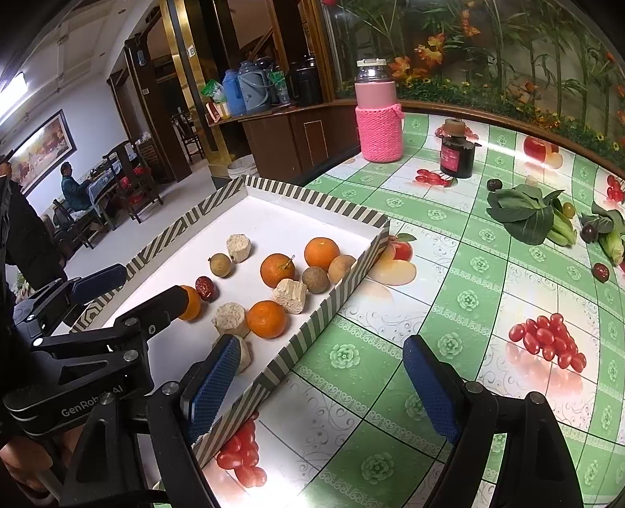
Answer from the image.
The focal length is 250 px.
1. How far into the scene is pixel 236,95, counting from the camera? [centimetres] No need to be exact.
134 centimetres.
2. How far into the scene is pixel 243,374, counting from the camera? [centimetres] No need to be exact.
17 centimetres.
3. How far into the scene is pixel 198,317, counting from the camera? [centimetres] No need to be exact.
21 centimetres.
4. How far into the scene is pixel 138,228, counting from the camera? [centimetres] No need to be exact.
233 centimetres.
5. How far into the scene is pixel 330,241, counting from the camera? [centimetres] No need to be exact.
23 centimetres.
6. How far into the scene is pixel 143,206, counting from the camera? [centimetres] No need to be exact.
264 centimetres.
